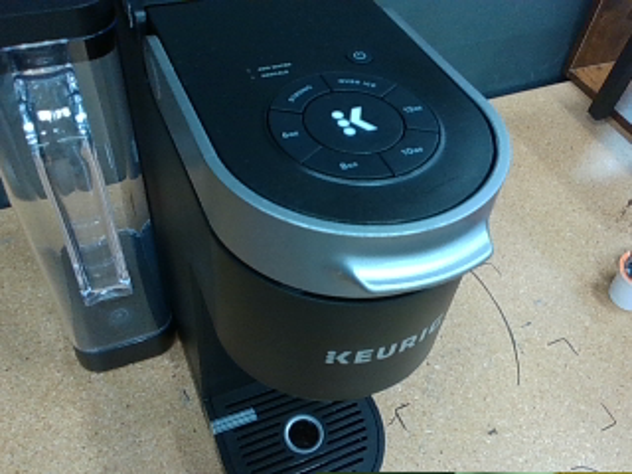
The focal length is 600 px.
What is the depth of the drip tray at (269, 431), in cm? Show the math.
Actual span ≈ 12.2 cm
Edge pixels: (212, 428), (382, 428)
Span in the image = 382 - 212 = 170 px
Distance = focal length * actual span / span in the image = 600 * 12.2 / 170 = 43.1 cm
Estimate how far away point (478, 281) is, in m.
0.586
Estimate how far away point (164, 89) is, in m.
0.252
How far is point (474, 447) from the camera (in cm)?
47.3
